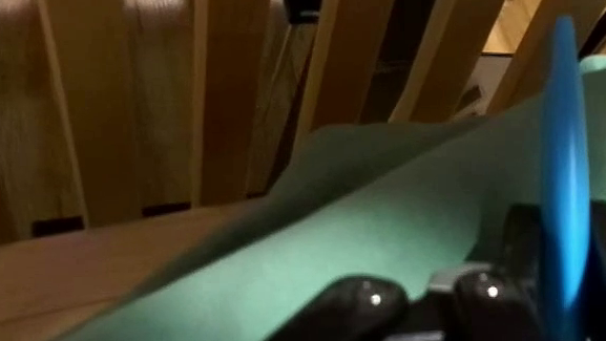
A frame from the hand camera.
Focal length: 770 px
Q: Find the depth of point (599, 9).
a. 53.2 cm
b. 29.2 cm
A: b.
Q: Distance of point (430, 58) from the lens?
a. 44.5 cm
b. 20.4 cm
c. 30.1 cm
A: c.
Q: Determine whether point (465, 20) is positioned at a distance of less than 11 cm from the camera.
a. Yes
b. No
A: b.
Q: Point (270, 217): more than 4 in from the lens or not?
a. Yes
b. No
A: a.
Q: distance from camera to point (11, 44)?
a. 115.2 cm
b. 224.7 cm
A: a.
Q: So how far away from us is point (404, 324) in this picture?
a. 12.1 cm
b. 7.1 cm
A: a.
